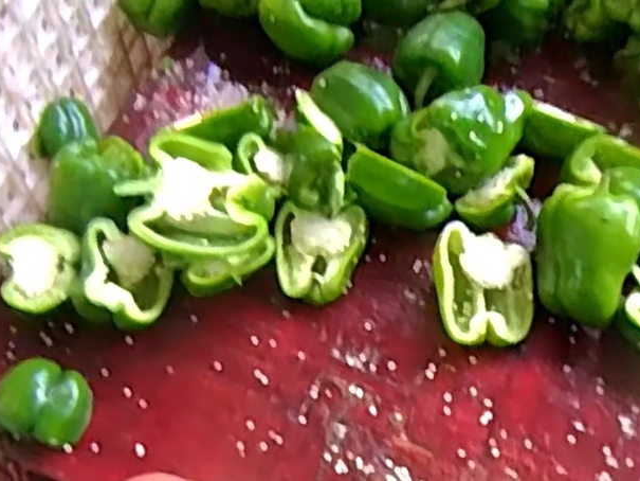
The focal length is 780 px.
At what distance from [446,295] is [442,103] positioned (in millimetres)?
150

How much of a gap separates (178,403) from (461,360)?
214mm

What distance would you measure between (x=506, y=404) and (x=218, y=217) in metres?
0.25

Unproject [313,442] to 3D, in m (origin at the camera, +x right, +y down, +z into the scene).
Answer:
(-0.005, 0.144, 0.556)

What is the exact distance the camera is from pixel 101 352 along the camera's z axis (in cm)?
60.5

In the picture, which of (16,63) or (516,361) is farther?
(16,63)

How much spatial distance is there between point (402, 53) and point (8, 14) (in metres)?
0.33

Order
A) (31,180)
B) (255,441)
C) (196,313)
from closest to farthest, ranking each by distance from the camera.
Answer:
(255,441) → (196,313) → (31,180)

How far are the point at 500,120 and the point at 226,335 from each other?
275 mm

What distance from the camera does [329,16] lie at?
0.71 m

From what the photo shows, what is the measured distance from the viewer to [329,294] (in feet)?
1.97

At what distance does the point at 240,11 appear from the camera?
0.75m

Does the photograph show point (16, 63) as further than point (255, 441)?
Yes

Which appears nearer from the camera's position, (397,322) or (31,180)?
(397,322)

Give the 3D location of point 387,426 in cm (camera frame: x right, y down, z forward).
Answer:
(4.9, 13.3, 55.9)

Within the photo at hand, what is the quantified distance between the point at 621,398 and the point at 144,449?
347 mm

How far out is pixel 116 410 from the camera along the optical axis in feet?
1.89

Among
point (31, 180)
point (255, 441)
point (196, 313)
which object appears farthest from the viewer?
point (31, 180)

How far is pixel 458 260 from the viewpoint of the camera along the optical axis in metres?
0.59

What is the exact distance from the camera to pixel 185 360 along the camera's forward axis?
595 mm

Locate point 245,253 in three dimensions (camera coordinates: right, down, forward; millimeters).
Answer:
(-56, 10, 586)

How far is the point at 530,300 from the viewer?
59.4 centimetres

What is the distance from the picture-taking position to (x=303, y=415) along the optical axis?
0.56 meters
